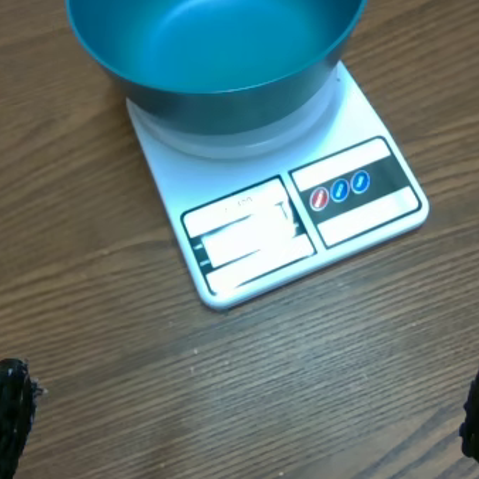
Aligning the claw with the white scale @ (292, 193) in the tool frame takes 2 cm to the right and 4 cm down.
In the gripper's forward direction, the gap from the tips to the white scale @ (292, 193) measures 20 cm.
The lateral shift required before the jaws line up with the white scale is 2 cm to the right.
